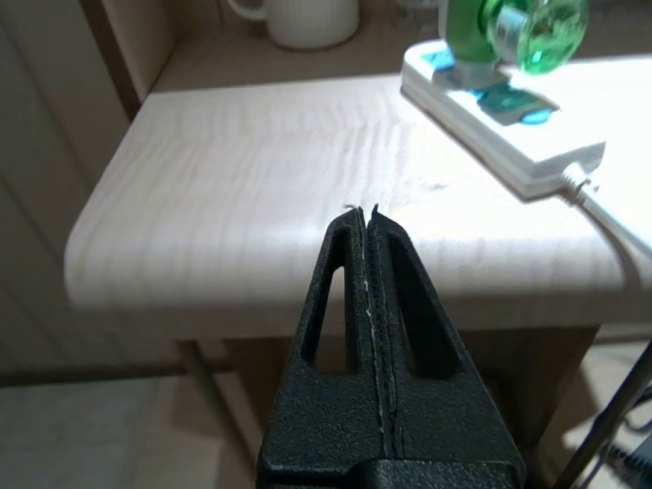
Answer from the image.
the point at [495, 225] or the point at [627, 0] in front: The point at [495, 225]
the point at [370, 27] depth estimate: 47.2 centimeters
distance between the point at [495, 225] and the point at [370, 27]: 27.9 centimeters
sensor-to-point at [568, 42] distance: 24.7 centimeters
